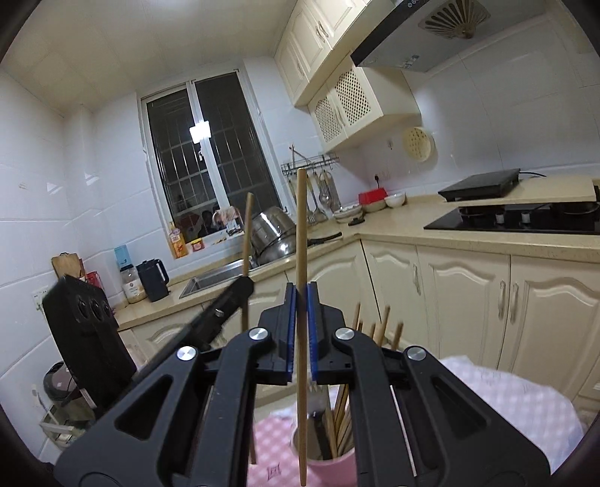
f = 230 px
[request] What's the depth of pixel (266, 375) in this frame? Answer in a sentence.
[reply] The distance between the lens and pixel (266, 375) is 6.7 cm.
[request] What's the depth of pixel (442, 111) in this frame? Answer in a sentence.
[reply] The distance between the lens and pixel (442, 111) is 97.7 cm.
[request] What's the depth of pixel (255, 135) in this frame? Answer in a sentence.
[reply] The distance between the lens and pixel (255, 135) is 168.4 cm.
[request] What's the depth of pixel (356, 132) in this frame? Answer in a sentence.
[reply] The distance between the lens and pixel (356, 132) is 131.4 cm.
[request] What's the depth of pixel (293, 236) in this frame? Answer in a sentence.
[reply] The distance between the lens and pixel (293, 236) is 130.0 cm.
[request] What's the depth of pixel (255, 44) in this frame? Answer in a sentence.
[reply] The distance between the lens and pixel (255, 44) is 139.5 cm.
